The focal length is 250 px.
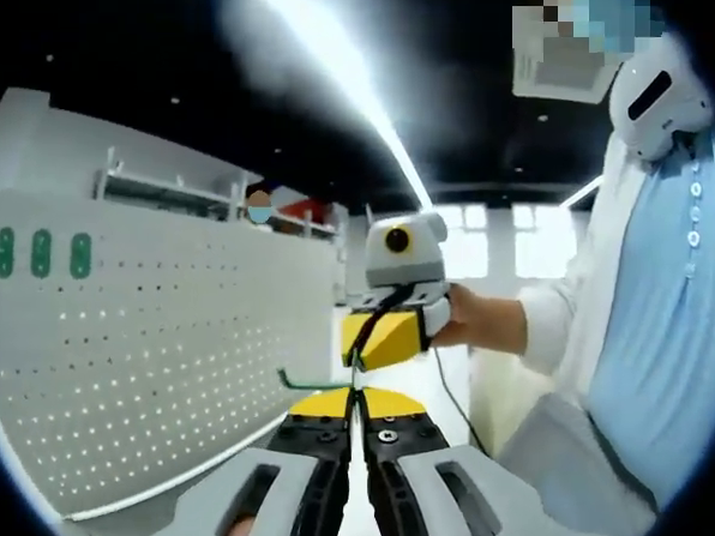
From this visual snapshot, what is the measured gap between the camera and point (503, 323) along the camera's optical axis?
25.6 cm

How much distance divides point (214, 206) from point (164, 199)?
2.062 ft

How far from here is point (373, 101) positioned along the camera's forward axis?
6.787 ft

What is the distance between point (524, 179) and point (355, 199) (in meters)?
3.496

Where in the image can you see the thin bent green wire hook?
(312,386)

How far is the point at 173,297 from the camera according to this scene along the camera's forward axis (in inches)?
9.80

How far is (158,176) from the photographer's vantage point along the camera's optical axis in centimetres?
206.5

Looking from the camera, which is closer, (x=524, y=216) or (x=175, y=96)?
(x=175, y=96)

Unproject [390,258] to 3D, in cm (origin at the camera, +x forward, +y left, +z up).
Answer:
(23.4, -3.0, 0.9)

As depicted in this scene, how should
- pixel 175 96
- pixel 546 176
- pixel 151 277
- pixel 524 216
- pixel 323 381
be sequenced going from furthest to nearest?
pixel 524 216
pixel 546 176
pixel 175 96
pixel 323 381
pixel 151 277

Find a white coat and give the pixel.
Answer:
(564,323)

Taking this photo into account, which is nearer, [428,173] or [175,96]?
[175,96]

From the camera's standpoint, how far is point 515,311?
25.9 cm

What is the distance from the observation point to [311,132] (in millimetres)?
2725

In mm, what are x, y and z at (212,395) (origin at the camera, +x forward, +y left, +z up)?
(291, 207, -184)

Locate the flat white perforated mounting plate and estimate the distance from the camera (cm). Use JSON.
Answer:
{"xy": [168, 335], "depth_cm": 23.9}

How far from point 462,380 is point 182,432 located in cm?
65.1

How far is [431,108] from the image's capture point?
90.16 inches

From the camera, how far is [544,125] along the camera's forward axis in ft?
6.848

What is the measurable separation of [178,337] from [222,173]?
134.54 inches
